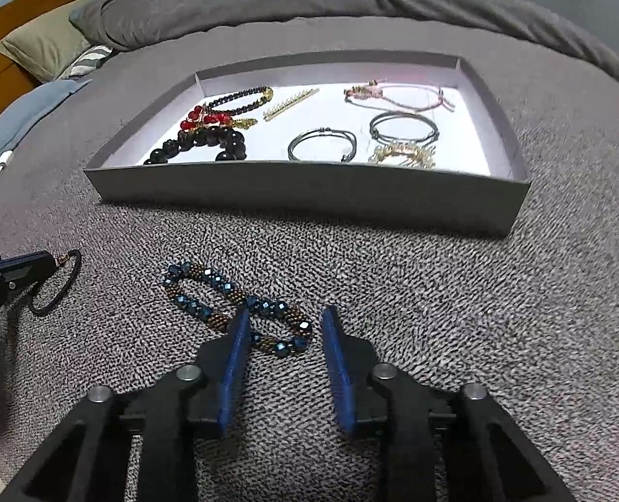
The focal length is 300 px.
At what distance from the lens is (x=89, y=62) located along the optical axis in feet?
2.23

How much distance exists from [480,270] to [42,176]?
1.575ft

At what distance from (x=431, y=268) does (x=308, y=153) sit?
0.372ft

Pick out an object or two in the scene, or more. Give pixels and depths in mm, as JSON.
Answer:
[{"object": "shallow grey tray", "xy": [312, 189], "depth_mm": 140}]

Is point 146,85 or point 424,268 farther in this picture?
point 146,85

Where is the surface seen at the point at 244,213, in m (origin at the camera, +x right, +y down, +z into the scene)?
(-0.036, -0.021, 0.162)

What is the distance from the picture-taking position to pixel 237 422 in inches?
3.78

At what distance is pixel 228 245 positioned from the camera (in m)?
0.15

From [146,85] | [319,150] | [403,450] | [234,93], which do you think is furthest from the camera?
[146,85]

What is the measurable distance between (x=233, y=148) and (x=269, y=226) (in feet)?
0.26

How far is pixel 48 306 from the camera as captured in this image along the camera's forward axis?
0.434 feet

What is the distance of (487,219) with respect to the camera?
4.94 inches

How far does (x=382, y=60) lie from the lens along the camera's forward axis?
0.769 feet

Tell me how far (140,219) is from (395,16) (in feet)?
2.19

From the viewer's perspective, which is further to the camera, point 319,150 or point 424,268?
point 319,150

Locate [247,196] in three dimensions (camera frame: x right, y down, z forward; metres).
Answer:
(-0.033, -0.029, 0.155)

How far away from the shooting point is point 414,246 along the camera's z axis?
13.3cm

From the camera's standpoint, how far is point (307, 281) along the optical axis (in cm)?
13.1
